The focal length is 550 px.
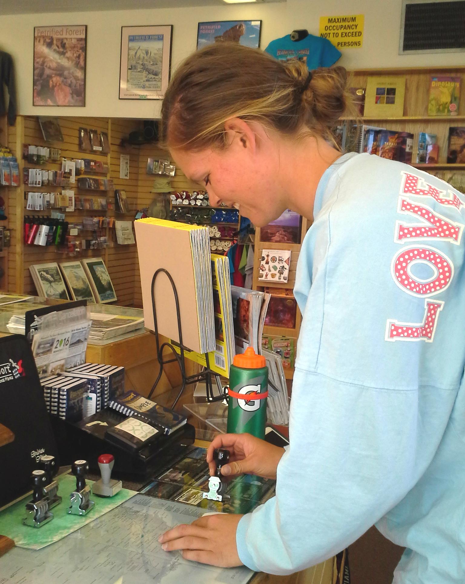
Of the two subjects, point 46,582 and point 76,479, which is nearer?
point 46,582

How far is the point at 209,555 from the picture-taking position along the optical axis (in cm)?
93

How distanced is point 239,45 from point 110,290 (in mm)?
6774

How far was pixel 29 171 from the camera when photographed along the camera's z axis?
5938 millimetres

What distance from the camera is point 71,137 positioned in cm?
689

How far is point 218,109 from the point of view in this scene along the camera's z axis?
98cm

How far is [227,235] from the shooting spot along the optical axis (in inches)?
274

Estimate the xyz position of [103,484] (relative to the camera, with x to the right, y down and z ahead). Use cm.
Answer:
(-28, 41, 118)

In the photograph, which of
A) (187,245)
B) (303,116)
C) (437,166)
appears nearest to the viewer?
(303,116)

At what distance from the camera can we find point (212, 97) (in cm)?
98

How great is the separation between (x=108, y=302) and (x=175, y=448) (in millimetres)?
6393

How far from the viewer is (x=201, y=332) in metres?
1.51

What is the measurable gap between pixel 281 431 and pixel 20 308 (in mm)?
1052

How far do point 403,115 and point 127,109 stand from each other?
256cm

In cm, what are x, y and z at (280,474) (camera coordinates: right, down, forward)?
(7, 25, 75)

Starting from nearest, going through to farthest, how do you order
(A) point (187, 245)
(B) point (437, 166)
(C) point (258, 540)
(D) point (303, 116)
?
(C) point (258, 540), (D) point (303, 116), (A) point (187, 245), (B) point (437, 166)

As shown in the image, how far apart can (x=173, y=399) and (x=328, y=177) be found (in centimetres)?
122

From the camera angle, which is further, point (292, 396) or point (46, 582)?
point (46, 582)

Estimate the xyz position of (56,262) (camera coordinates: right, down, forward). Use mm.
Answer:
(-2153, -358, 6703)

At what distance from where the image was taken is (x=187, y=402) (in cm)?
201

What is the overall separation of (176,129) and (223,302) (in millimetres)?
565

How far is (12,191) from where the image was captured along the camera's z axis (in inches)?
232

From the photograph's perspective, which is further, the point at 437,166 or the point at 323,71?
the point at 437,166
